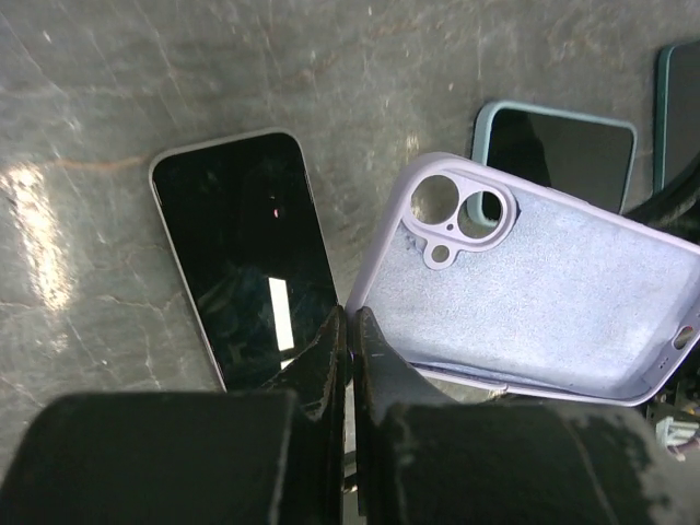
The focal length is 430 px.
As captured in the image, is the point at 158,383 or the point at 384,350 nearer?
the point at 384,350

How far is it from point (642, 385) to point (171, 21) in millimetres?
270

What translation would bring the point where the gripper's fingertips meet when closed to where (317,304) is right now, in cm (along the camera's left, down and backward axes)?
(1.9, 0.3, -8.1)

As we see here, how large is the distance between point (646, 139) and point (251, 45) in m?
0.323

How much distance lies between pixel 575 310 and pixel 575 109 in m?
0.189

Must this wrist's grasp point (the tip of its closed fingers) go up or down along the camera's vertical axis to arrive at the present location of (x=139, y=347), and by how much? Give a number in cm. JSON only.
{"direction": "down", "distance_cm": 2.0}

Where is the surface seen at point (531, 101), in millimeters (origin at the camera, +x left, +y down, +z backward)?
(-114, -107, -279)

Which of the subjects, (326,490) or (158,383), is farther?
(158,383)

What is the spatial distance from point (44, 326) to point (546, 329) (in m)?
0.211

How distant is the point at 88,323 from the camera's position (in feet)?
0.612

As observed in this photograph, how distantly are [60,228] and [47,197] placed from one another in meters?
0.013

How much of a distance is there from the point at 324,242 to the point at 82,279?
0.113 metres

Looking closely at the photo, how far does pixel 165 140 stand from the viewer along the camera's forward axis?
0.610ft

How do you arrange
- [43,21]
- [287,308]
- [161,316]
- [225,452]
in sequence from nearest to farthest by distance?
[225,452], [43,21], [161,316], [287,308]

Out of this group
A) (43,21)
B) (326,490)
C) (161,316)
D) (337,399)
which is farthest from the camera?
(161,316)

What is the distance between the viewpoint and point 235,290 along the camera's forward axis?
8.17 inches

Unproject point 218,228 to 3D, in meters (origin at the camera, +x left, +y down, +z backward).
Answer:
(0.064, -0.017, -0.197)

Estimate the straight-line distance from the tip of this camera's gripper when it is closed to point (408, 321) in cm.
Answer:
2.3

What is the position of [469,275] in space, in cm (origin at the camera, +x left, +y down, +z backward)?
(-4.1, 0.4, -15.7)

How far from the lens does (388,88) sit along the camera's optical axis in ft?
0.755

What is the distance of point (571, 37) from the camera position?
0.934 feet

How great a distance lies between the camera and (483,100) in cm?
26.1

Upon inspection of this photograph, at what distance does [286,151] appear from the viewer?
205 mm

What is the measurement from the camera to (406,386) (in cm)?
8.2

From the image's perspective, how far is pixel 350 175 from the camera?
23.0 centimetres

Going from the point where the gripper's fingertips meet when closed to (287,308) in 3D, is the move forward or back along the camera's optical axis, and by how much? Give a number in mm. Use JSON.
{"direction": "forward", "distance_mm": 73}

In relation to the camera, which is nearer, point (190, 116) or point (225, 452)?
point (225, 452)
